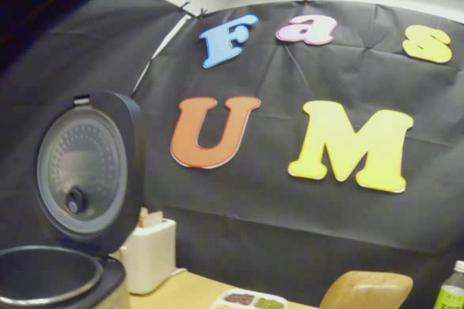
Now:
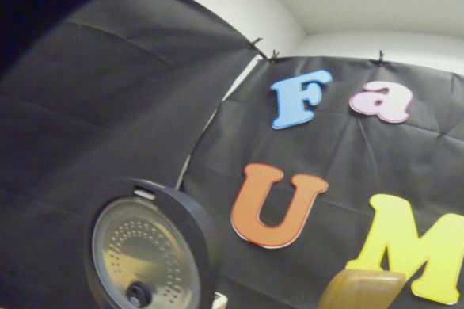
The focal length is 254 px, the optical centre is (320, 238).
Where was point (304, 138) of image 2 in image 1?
[234, 69]
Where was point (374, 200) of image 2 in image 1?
[307, 106]
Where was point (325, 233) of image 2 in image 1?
[263, 142]
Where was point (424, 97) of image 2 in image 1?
[348, 23]
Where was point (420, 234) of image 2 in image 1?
[355, 130]
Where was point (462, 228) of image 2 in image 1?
[397, 121]
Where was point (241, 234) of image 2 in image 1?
[182, 162]
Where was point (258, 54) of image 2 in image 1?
[186, 14]
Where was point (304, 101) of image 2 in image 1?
[232, 41]
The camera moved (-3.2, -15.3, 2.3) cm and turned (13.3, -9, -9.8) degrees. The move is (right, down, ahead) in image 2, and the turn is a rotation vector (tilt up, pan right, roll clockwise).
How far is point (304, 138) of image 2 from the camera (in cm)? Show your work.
In image 1: (234, 69)
Lens distortion: too large to triangulate
Estimated depth ≈ 86.5 cm
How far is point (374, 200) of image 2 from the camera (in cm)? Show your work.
In image 1: (307, 106)
Lens distortion: too large to triangulate
Estimated depth ≈ 79.2 cm
